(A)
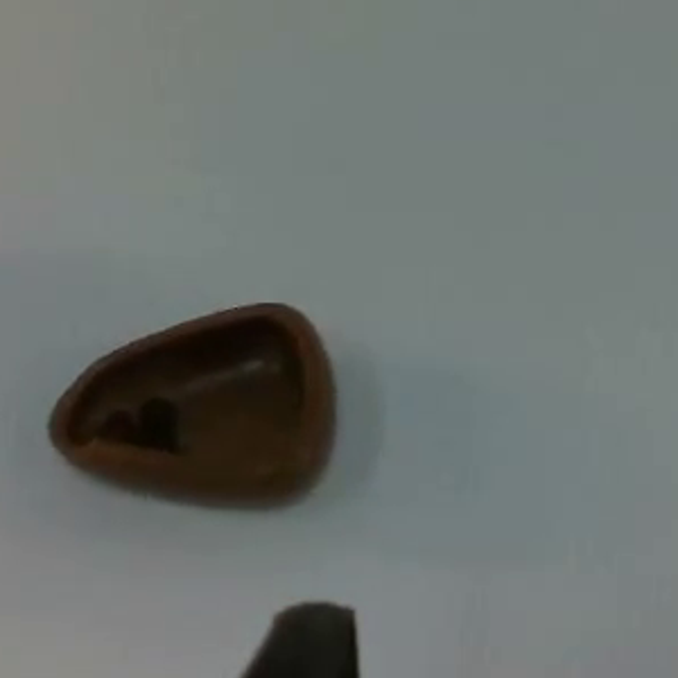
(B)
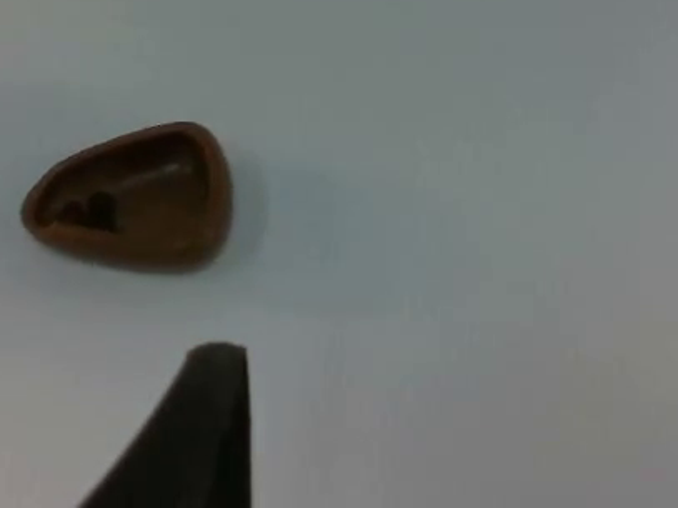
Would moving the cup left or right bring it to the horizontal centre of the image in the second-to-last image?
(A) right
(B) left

(A) right

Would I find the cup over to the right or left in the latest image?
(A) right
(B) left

(B) left

